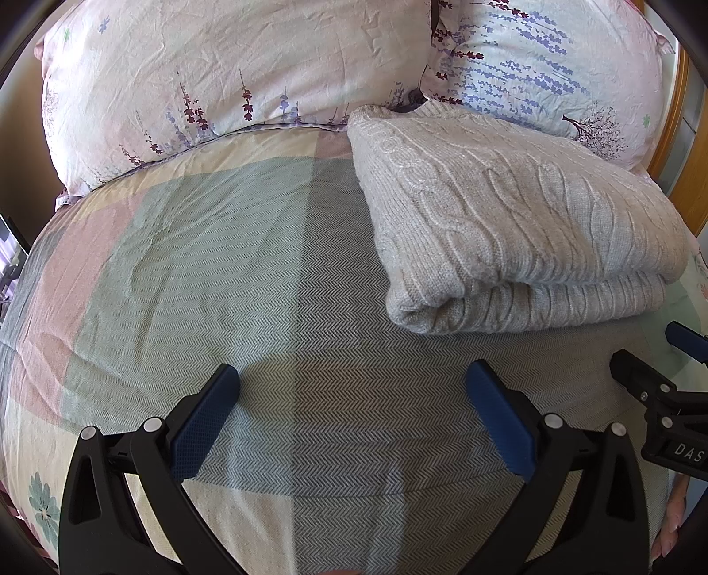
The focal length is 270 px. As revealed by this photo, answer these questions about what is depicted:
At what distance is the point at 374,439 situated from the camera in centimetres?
9.5

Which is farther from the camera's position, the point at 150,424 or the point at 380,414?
the point at 380,414

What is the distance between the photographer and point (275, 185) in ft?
0.548

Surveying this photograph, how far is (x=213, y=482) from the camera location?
0.265 feet

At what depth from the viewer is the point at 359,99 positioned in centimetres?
21.8

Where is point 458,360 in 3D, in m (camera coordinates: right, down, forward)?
(0.048, 0.033, 0.112)

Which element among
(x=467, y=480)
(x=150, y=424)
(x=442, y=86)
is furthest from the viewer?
(x=442, y=86)

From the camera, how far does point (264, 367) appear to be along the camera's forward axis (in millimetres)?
111

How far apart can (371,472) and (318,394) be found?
0.039 m

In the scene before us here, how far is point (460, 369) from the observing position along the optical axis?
11.0 cm

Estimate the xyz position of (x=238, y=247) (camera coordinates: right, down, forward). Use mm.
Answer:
(-65, -22, 145)

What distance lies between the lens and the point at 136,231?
0.155m

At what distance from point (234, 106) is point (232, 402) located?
25.3 cm

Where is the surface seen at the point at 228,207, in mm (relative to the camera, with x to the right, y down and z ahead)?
(-80, -51, 157)

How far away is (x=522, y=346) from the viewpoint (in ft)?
0.374

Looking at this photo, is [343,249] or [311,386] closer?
[311,386]

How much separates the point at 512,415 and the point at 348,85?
0.916 feet

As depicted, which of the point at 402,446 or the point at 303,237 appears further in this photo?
the point at 303,237

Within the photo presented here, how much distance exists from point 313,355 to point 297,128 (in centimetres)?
20.8

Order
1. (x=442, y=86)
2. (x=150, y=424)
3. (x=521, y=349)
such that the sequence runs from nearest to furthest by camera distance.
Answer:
(x=150, y=424), (x=521, y=349), (x=442, y=86)

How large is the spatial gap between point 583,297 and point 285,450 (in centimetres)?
15.9

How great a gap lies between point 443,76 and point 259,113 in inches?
8.55

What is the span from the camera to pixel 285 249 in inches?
5.69
